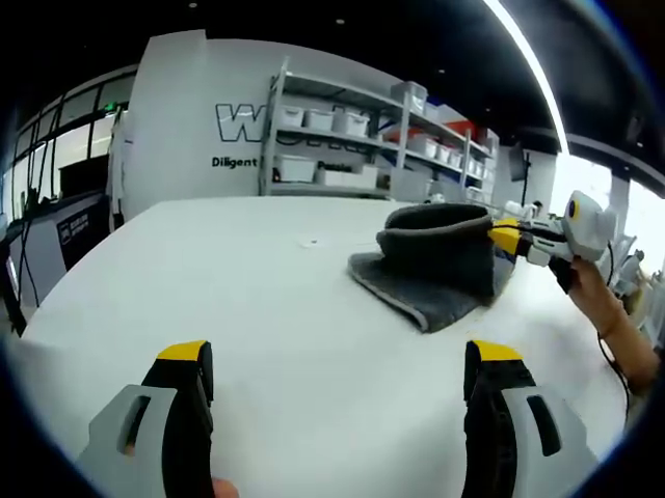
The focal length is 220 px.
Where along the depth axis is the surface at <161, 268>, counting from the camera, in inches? ~9.4 inches.
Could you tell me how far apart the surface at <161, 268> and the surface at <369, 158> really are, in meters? ~3.054 meters.
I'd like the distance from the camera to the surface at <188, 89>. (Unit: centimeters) ~149.4 centimeters.
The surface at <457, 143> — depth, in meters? ~3.263 meters.
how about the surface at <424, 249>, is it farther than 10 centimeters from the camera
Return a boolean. True
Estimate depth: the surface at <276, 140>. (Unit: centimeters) ~227.6 centimeters.
